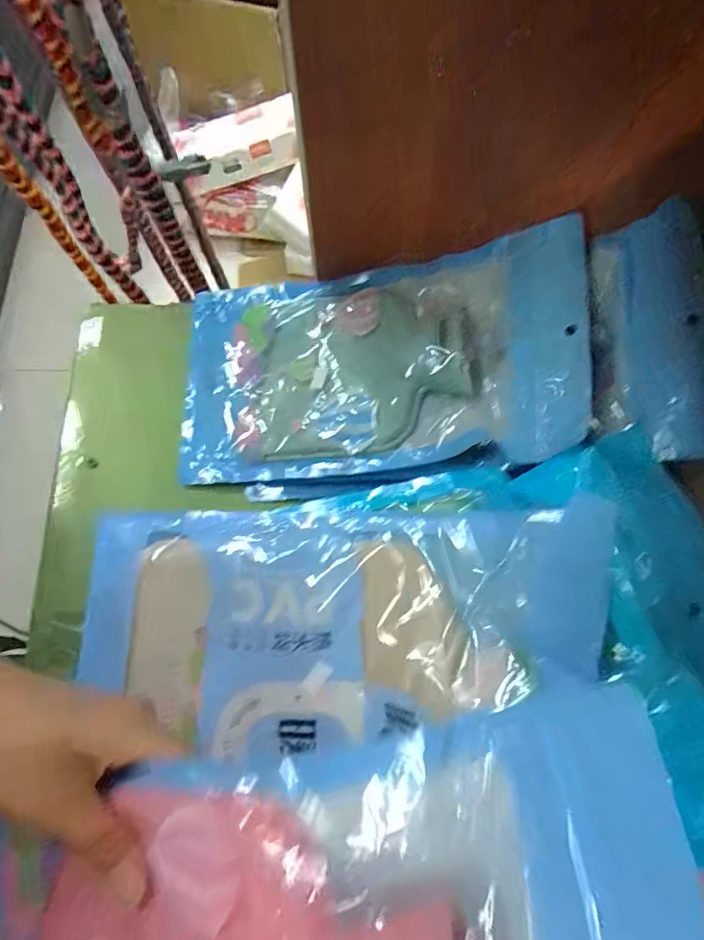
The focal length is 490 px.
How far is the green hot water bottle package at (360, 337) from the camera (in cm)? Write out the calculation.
Opposite edges: (188, 371), (591, 342)
Actual span ~ 33.0 cm
Span in pixels = sqrt((591 - 188)**2 + (371 - 342)**2) = 404 px
Depth = focal length * actual span / span in pixels = 490 * 33.0 / 404 = 40.0 cm
